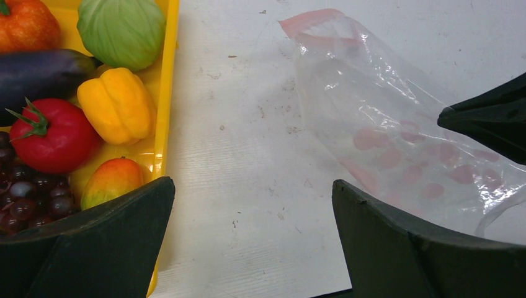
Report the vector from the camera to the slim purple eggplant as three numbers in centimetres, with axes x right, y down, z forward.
(-24.2, -8.7, 29.3)
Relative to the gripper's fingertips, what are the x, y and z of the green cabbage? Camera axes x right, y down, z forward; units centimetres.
(-14.9, -15.6, 14.2)
